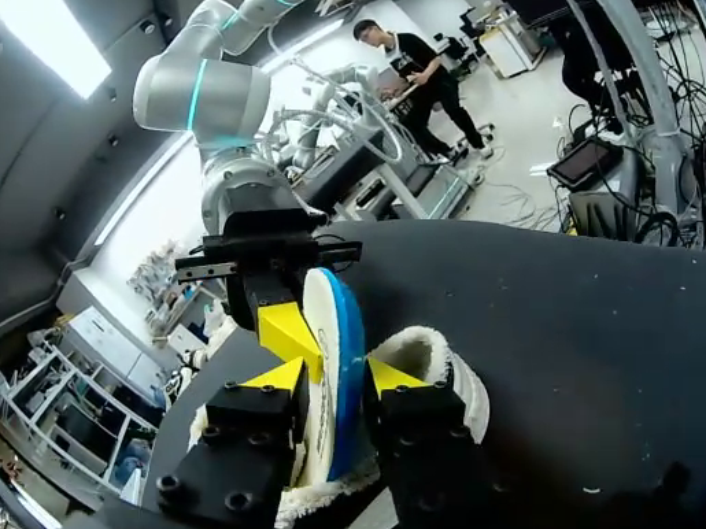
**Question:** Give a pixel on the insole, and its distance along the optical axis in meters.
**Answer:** 336,346, 0.10 m

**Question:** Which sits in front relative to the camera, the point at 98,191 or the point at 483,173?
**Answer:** Going with the point at 483,173.

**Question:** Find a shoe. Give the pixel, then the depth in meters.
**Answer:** 450,365, 0.13 m

